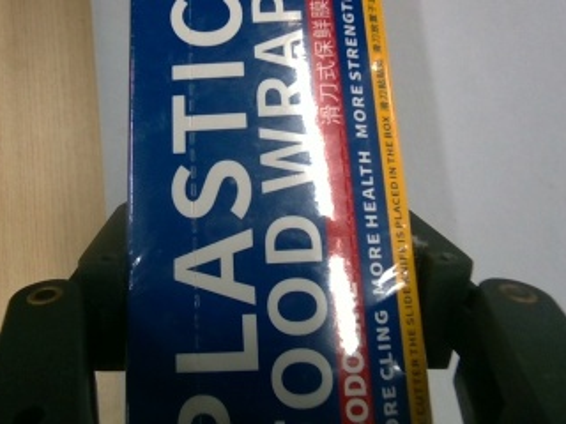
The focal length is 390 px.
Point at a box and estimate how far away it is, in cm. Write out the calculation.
Location: (275, 338)
Edge pixels: (130, 212), (407, 212)
Apparent span = 407 - 130 = 277 px
True span ≈ 4.4 cm
Distance from the camera = focal length × true span / apparent span = 390 × 4.4 / 277 = 6.2 cm
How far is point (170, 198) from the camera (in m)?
0.06
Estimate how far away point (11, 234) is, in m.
0.17
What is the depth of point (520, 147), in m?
0.15
